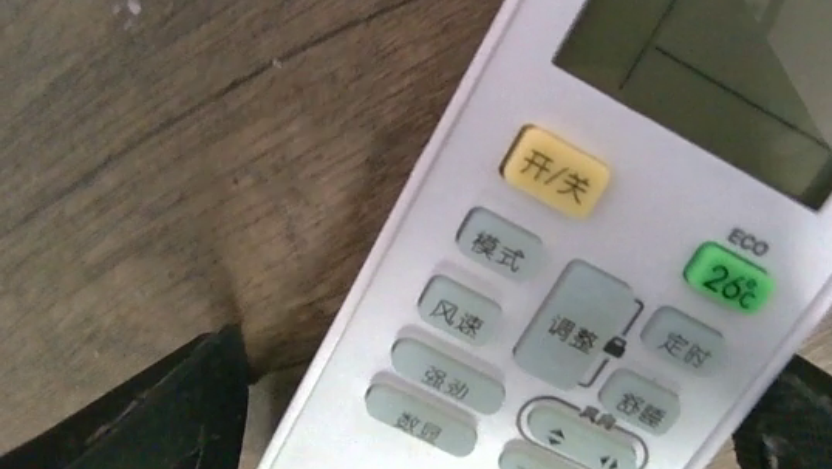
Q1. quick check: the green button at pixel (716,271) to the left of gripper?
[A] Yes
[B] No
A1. [B]

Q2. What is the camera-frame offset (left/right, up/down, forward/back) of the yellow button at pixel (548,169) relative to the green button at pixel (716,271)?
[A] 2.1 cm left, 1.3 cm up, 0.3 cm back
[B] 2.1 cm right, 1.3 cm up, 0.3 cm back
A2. [A]

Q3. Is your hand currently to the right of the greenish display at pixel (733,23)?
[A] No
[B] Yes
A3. [A]

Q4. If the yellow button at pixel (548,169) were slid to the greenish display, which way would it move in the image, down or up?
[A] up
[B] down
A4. [A]

